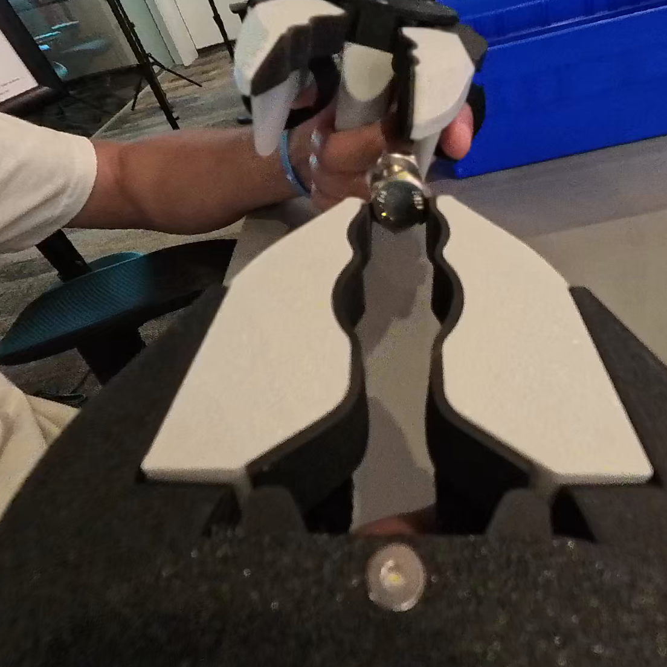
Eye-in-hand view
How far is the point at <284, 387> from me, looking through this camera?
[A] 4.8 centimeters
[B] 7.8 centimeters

B

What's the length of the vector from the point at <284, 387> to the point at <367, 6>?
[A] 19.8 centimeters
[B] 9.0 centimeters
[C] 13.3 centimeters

A

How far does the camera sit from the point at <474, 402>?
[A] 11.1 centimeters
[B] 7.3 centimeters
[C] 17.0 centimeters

B

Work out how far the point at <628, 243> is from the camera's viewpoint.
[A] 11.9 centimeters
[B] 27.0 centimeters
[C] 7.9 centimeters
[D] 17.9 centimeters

B

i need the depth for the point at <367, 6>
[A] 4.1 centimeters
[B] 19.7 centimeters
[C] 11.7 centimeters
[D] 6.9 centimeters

B

